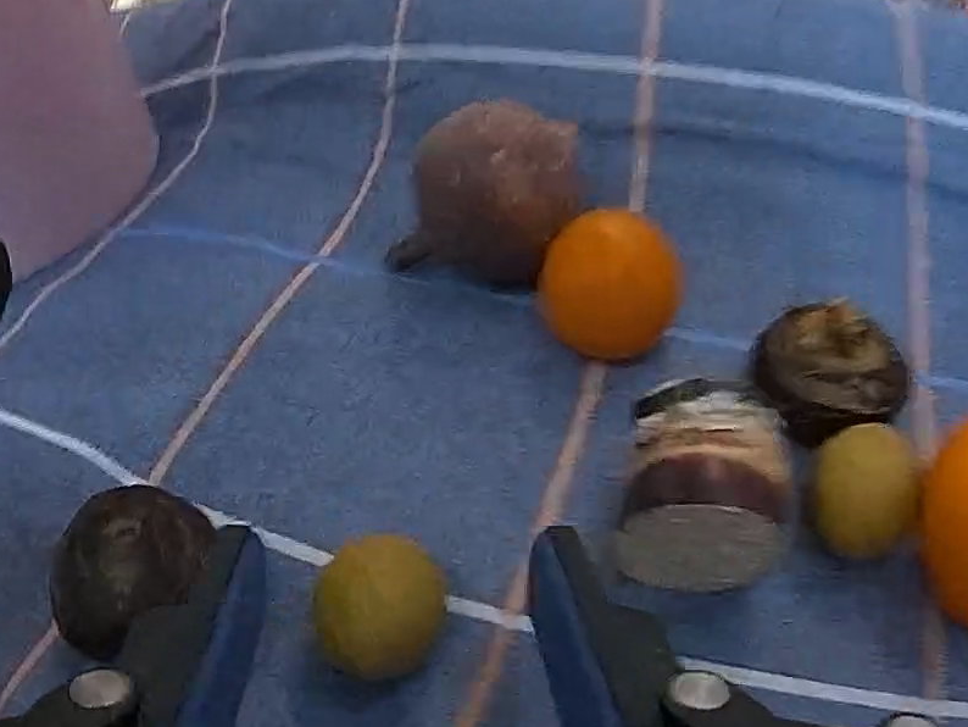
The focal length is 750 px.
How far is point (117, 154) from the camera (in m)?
0.275
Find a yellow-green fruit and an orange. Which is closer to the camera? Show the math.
Yellow-green fruit: at (379, 592), depth ≈ 12.7 cm
Orange: at (610, 278), depth ≈ 17.3 cm
Depths: 12.7 < 17.3
Closer to the camera: yellow-green fruit
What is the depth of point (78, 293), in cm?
23.8
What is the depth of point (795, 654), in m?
0.123
